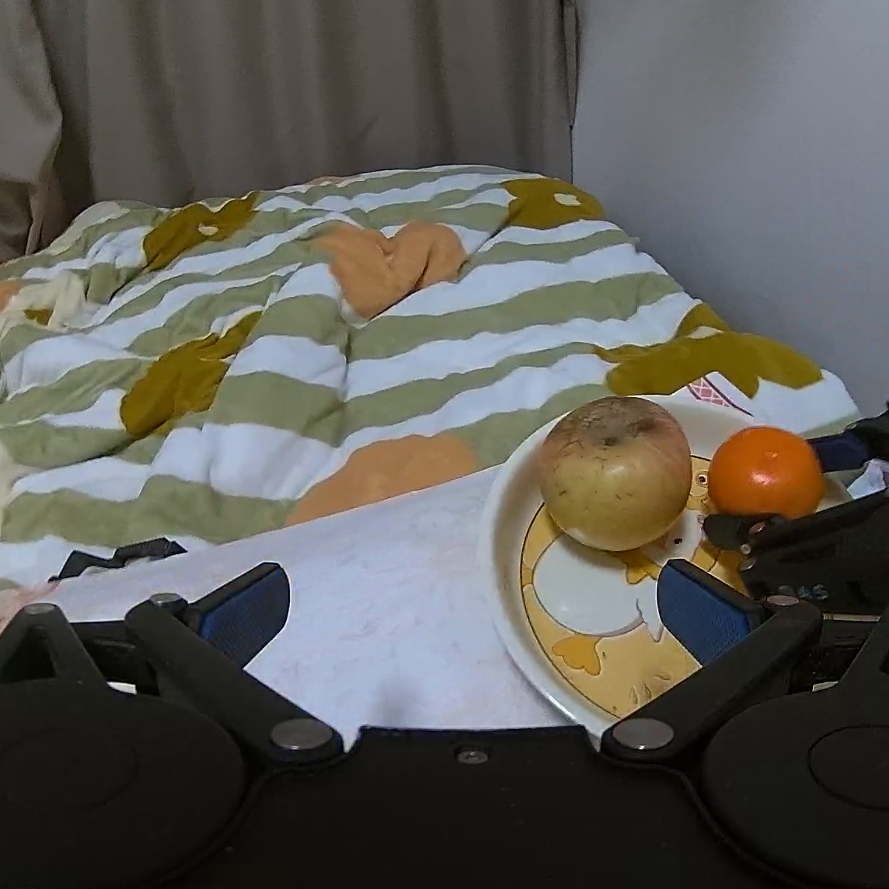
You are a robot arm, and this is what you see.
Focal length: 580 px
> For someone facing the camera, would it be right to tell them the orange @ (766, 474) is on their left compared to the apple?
Yes
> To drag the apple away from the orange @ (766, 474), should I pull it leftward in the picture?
Yes
